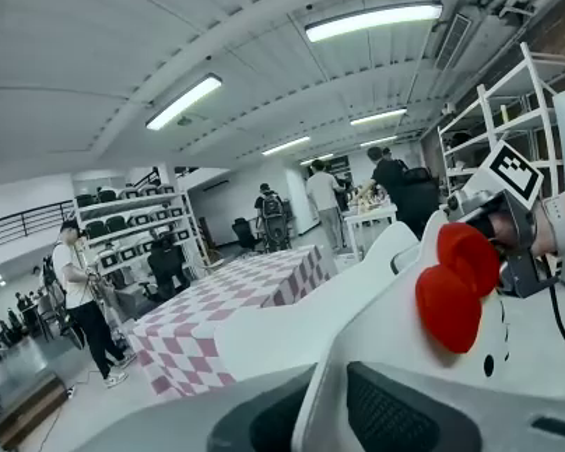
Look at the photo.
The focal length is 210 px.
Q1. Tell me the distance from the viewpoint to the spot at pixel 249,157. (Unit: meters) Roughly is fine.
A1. 5.8 meters

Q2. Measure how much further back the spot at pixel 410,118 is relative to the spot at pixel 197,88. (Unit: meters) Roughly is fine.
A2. 2.7 meters

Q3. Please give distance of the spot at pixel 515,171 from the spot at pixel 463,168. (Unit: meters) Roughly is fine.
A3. 4.3 meters

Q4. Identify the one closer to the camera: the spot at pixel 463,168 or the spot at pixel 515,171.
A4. the spot at pixel 515,171

